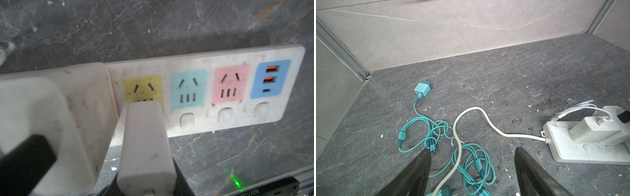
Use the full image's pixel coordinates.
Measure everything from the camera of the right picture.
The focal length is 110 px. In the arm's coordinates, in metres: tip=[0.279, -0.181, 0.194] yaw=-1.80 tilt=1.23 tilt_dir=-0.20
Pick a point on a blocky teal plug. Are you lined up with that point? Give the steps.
Blocky teal plug: at (422, 88)
Spot straight below the gripper: (478, 183)
Gap right in the image ≈ -0.186 m
Gap up in the image ≈ 0.247 m
Image right, in the arm's axes = (cos(yaw), sin(yaw)) = (cos(-1.80), sin(-1.80)) = (-0.227, -0.974)
Image up, in the arm's axes = (-sin(yaw), cos(yaw)) = (0.974, -0.227)
Move = gap right × image right + gap up × image up = -0.186 × (-0.227, -0.974) + 0.247 × (0.974, -0.227) = (0.283, 0.125) m
Target = tip + move = (0.279, -0.181) + (0.283, 0.125) = (0.562, -0.056) m
Length of the move = √(0.283² + 0.125²) = 0.309 m
Lined up (within 0.02 m)? 0.309 ≥ 0.02, so no
